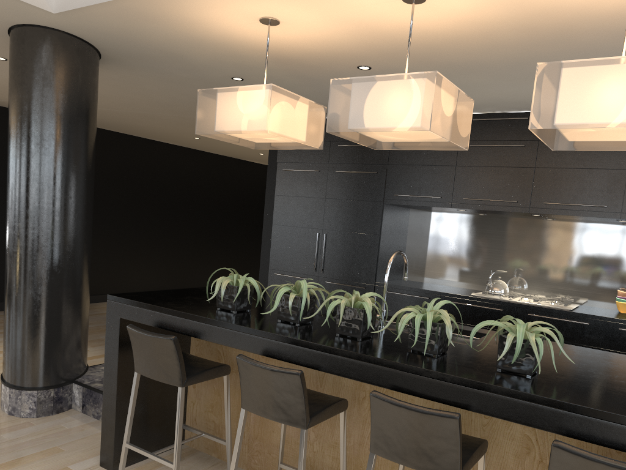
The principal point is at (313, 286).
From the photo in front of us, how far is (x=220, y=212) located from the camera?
35.4ft

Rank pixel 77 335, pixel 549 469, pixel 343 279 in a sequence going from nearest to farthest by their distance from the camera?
pixel 549 469 < pixel 77 335 < pixel 343 279

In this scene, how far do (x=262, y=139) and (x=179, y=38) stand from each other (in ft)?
3.34

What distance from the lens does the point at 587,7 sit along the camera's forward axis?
2.60 metres

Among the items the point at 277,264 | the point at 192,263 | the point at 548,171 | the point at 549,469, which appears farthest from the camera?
the point at 192,263

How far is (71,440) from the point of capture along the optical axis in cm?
364

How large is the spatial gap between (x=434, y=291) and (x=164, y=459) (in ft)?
10.7

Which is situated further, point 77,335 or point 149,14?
point 77,335

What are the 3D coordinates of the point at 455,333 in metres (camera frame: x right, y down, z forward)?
(0.82, 0.27, 3.11)

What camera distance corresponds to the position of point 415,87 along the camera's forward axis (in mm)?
2397

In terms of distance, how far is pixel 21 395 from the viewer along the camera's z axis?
3.91 metres

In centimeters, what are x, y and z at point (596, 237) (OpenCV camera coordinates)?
(270, -47, 514)

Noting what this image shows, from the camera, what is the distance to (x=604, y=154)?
446 cm

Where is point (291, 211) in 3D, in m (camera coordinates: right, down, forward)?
(-0.25, -0.87, 6.22)

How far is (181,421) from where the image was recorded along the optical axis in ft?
9.35

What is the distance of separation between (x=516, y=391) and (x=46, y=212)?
3.33 meters

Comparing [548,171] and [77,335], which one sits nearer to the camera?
[77,335]

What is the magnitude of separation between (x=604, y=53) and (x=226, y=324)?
2707 mm

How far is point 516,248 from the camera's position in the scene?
5.54 m

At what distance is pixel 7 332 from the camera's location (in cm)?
394

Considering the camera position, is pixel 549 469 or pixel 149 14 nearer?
pixel 549 469

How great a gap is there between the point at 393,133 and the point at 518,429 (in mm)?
1540

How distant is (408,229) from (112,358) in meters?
3.91
